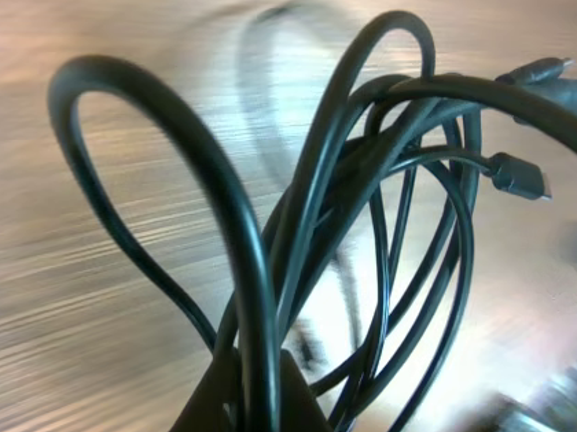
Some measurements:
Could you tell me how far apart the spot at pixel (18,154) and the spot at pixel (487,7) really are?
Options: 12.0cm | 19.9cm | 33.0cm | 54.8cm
33.0cm
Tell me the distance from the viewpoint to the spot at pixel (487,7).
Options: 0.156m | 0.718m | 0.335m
0.335m
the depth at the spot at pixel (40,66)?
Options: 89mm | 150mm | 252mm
150mm
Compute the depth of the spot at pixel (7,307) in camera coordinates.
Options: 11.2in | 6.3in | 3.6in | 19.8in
6.3in
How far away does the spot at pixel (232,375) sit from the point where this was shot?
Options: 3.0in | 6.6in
3.0in
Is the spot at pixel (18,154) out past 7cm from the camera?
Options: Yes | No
Yes
